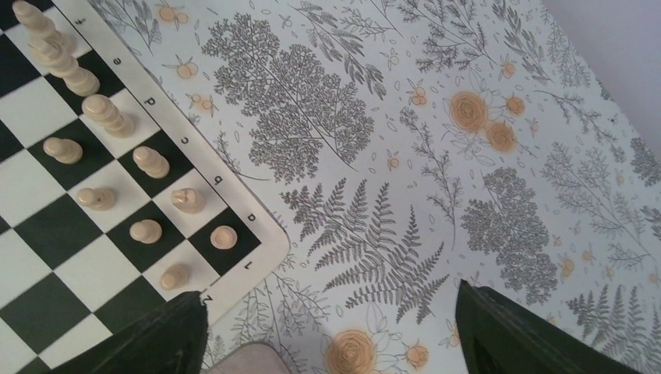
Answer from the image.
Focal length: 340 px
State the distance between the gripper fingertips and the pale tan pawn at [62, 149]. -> Around 21.8 cm.
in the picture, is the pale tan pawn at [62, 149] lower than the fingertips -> Nope.
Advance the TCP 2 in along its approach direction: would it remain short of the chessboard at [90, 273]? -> Yep.
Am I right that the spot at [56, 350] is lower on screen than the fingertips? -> Yep.
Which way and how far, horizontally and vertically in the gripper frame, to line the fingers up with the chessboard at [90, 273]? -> Left by 16.6 cm, down by 7.4 cm.
